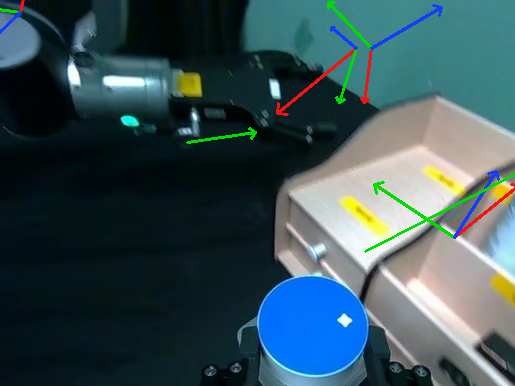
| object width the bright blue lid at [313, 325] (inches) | 1.8 |
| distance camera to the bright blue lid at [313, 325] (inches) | 6.1 |
